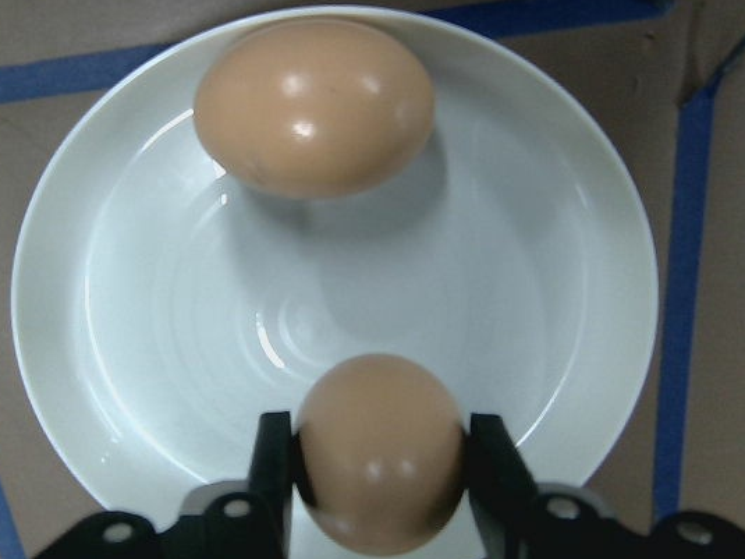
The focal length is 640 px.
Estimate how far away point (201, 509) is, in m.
0.111
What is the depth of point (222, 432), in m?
0.215
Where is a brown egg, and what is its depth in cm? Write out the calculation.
Position in the image: (382, 446)
Endpoints: (298, 453), (462, 457)
Size in the image = sqrt((462 - 298)**2 + (457 - 453)**2) = 164 px
Actual size ~ 3.6 cm
Depth = focal length * actual size / size in the image = 640 * 3.6 / 164 = 14.0 cm
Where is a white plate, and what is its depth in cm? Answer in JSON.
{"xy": [564, 325], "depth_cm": 19.9}
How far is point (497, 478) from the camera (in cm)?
12.2
